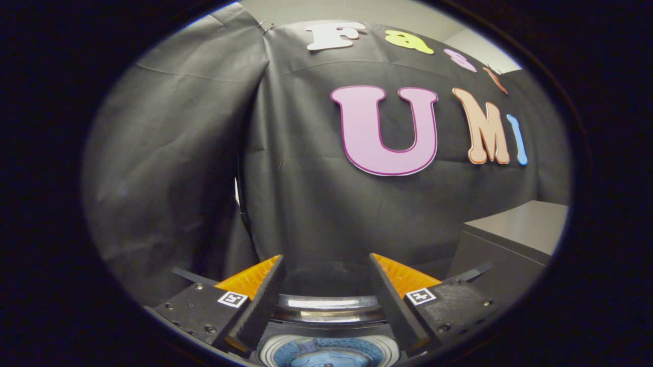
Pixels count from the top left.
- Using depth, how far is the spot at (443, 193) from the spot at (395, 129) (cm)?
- around 18.2 centimetres
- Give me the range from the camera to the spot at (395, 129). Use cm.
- around 29.5 centimetres
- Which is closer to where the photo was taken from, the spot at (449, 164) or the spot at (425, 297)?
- the spot at (425, 297)
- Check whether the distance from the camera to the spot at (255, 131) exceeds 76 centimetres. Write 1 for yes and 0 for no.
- 0
